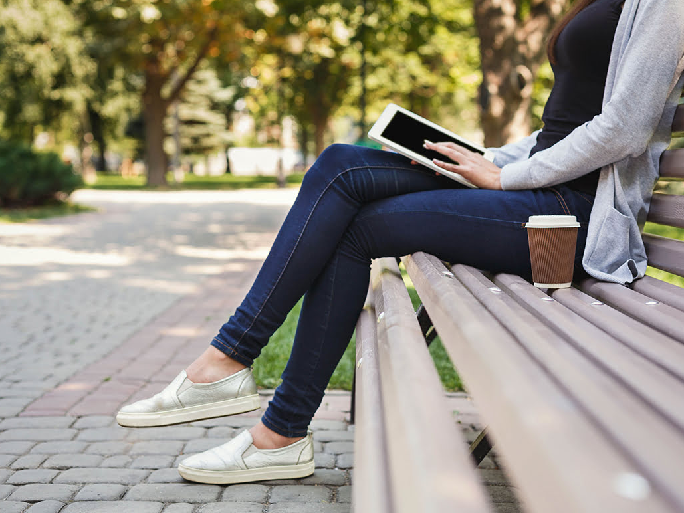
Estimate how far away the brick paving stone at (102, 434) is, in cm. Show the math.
Endpoints: (77, 436), (128, 433)
Physical size ≈ 20.2 cm
Size in pixels = √((128 - 77)² + (436 - 433)²) = 51 px
Focal length ≈ 740 px
Distance from the camera = focal length × physical size / size in pixels = 740 × 20.2 / 51 = 293.1 cm
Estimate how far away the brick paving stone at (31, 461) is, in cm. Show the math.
Endpoints: (11, 467), (46, 455)
Physical size ≈ 13.2 cm
Size in pixels = √((46 - 11)² + (467 - 455)²) = 37 px
Distance from the camera = focal length × physical size / size in pixels = 740 × 13.2 / 37 = 264.0 cm
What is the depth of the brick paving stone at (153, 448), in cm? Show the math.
Endpoints: (132, 446), (182, 448)
Physical size ≈ 19.0 cm
Size in pixels = √((182 - 132)² + (448 - 446)²) = 50 px
Distance from the camera = focal length × physical size / size in pixels = 740 × 19.0 / 50 = 281.2 cm
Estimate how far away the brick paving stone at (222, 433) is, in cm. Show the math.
Endpoints: (207, 431), (237, 431)
Physical size ≈ 12.0 cm
Size in pixels = 237 - 207 = 30 px
Distance from the camera = focal length × physical size / size in pixels = 740 × 12.0 / 30 = 296.0 cm
